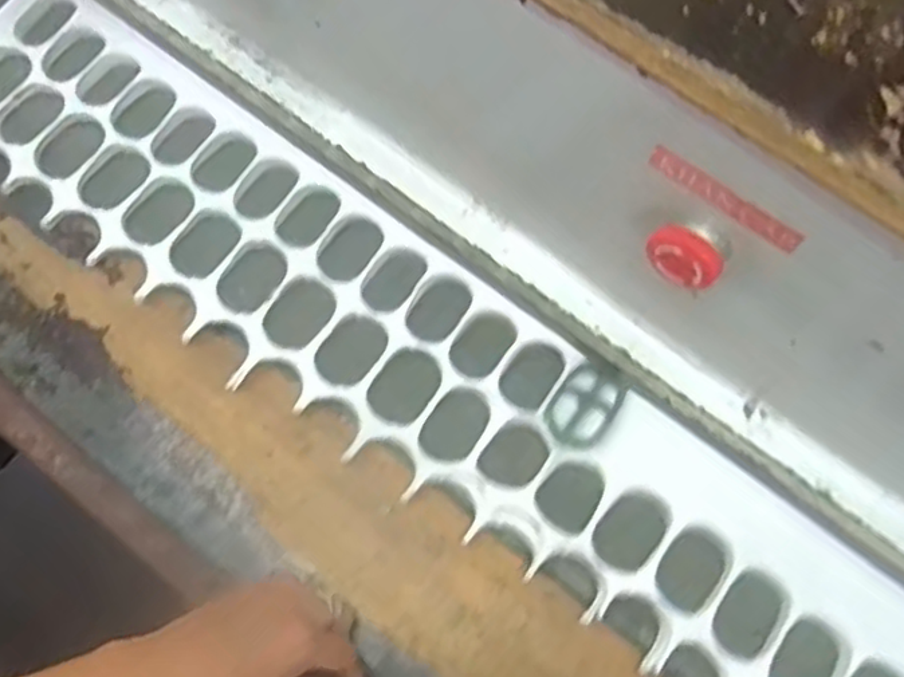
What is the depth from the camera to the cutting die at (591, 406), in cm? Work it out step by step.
Opposite edges: (608, 366), (560, 444)
Actual size across the view ≈ 6.4 cm
Apparent size = √((608 − 560)² + (444 − 366)²) = 92 px
Focal length ≈ 790 px
Distance from the camera = focal length × actual size / apparent size = 790 × 6.4 / 92 = 55.0 cm
